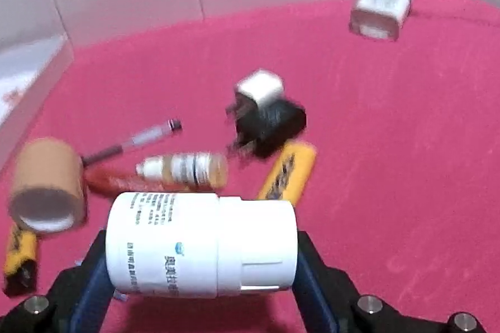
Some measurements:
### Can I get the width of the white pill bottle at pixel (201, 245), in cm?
3.3 centimetres

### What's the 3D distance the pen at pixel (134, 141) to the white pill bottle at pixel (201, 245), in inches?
7.3 inches

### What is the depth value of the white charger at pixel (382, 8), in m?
0.312 metres

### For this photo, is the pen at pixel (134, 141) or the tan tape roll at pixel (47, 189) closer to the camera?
The tan tape roll

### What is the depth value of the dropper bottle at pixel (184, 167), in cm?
22.1 centimetres

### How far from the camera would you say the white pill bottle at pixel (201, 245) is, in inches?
3.8 inches

